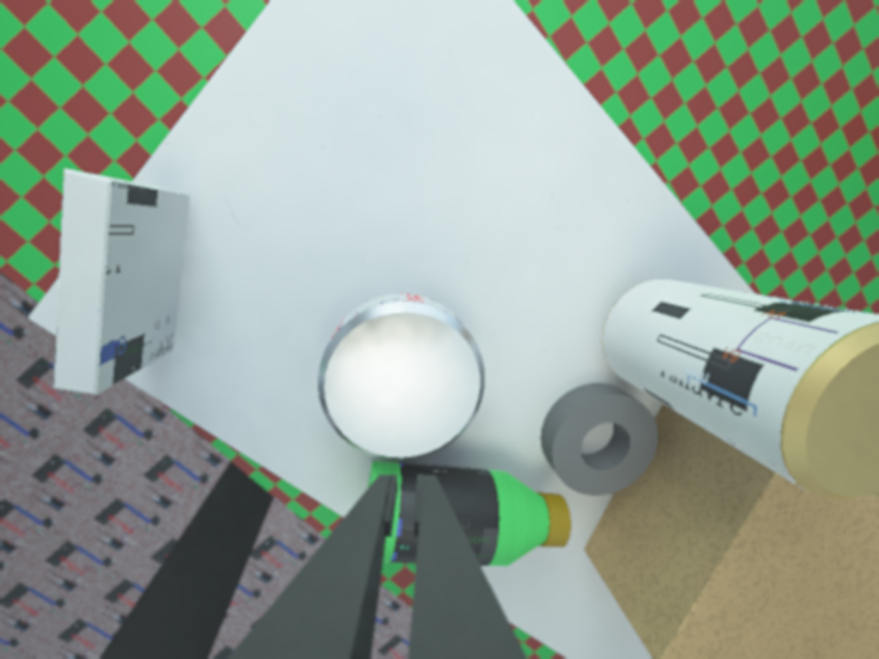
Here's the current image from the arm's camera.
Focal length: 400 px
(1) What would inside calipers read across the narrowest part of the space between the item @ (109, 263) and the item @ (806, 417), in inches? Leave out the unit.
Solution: 9.2
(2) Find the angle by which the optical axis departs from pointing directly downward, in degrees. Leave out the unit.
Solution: 16
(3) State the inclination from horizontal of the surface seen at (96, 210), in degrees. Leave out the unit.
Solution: 1
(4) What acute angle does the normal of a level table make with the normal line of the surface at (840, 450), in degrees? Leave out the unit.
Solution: 0
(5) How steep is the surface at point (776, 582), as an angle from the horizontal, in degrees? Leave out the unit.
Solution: 0
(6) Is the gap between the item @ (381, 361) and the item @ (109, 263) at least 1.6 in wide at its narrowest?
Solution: Yep
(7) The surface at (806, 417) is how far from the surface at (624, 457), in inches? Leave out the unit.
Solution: 5.1
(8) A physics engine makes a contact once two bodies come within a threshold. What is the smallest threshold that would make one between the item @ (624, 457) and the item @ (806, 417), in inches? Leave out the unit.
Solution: 0.3
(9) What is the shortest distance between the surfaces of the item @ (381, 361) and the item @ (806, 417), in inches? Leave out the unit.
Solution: 3.1
